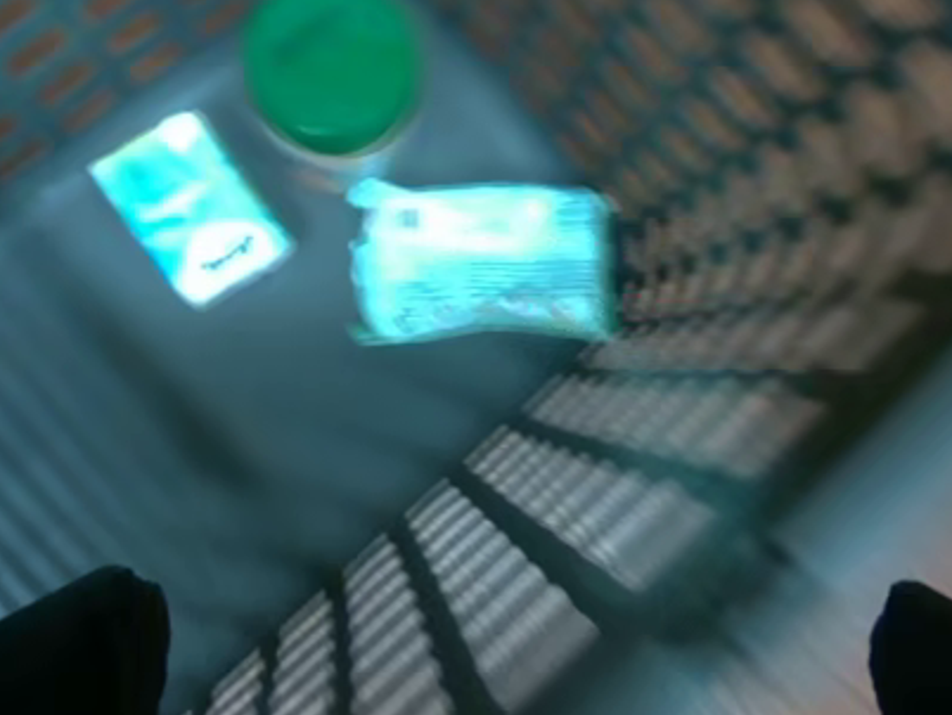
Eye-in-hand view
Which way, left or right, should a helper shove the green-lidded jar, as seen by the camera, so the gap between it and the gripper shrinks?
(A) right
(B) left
(A)
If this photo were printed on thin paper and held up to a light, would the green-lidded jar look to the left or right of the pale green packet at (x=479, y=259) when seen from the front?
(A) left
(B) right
(A)
